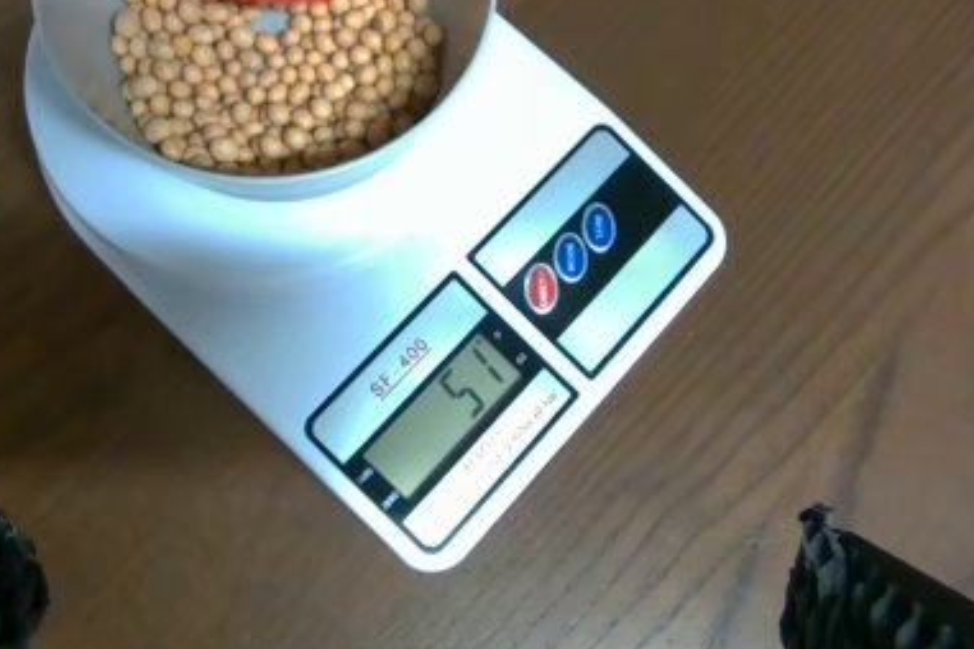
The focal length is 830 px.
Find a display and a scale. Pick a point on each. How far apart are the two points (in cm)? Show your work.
Display: at (456, 399), depth ≈ 25.4 cm
Scale: at (423, 307), depth ≈ 25.8 cm
Difference across the image ≈ 3.0 cm
Depth difference = 25.8 - 25.4 = 0.4 cm
Total distance = sqrt(difference across the image^2 + depth difference^2) = sqrt(3.0^2 + 0.4^2) = 3.0 cm
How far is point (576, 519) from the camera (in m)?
0.265
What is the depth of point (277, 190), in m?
0.219
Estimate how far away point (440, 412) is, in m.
0.253
